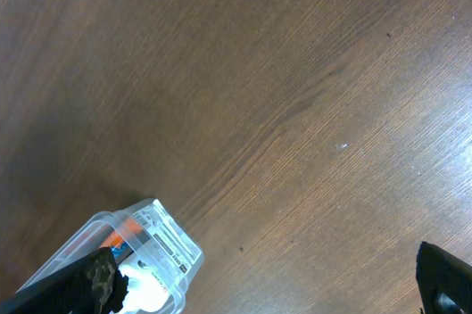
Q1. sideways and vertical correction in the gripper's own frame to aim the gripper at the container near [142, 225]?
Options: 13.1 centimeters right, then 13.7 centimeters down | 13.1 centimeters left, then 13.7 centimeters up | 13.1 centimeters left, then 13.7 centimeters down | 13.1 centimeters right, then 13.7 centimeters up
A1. 13.1 centimeters left, then 13.7 centimeters down

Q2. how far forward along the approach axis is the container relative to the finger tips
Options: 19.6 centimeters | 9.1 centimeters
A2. 19.6 centimeters

